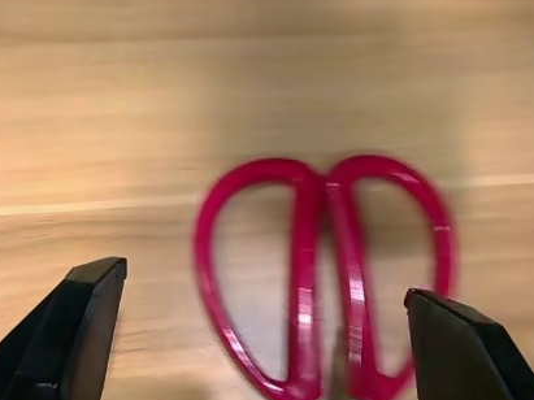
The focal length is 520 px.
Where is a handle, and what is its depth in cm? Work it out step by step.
Location: (290, 394)
Opposite edges: (257, 388), (260, 159)
Size in pixels = sqrt((260 - 257)^2 + (388 - 159)^2) = 229 px
Actual size ≈ 7.4 cm
Distance = focal length * actual size / size in pixels = 520 * 7.4 / 229 = 16.8 cm
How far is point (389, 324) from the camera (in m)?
0.16
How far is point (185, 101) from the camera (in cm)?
18.4
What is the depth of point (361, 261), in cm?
16.4
